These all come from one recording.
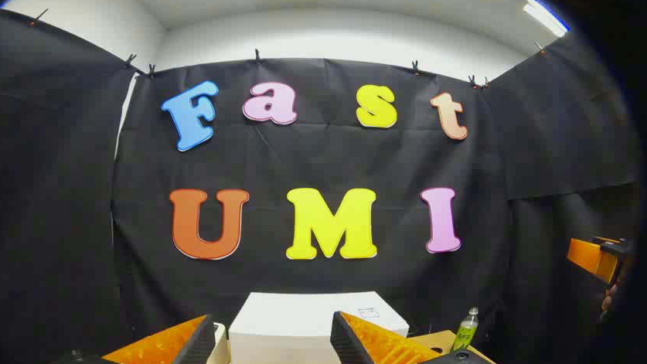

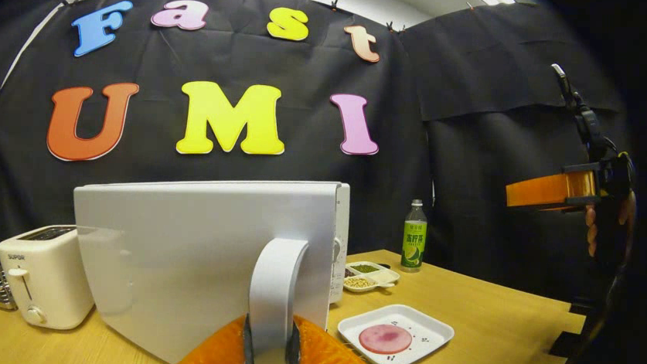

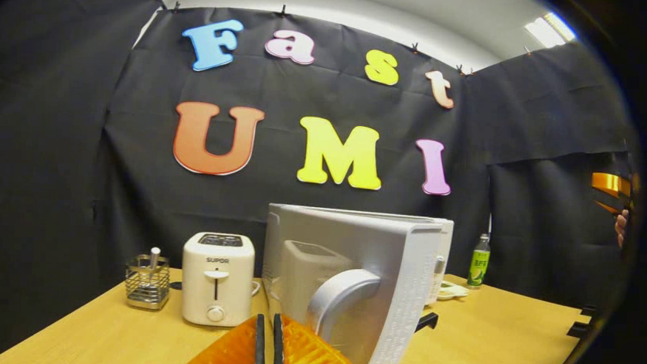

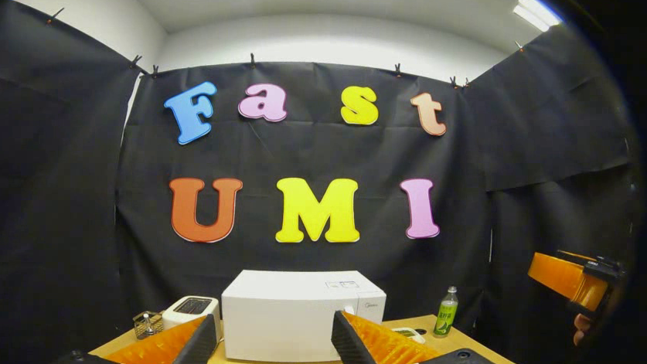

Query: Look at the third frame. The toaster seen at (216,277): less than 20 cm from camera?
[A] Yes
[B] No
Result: B
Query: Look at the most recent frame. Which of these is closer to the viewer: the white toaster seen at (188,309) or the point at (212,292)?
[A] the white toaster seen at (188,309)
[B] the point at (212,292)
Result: A
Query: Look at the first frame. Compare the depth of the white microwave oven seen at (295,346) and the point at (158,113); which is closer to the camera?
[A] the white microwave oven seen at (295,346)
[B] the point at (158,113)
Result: A
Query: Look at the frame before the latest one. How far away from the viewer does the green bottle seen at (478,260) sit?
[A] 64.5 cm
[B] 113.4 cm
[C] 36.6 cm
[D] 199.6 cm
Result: A
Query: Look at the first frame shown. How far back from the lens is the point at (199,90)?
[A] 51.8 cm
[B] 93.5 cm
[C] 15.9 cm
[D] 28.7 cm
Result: B
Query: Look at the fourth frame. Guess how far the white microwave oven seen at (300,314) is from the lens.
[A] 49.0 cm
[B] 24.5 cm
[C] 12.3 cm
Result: A
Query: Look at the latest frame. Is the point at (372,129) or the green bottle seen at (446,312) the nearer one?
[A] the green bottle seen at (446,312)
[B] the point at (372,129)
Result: A
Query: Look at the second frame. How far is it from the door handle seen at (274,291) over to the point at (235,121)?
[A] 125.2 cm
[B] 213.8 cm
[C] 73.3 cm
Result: C
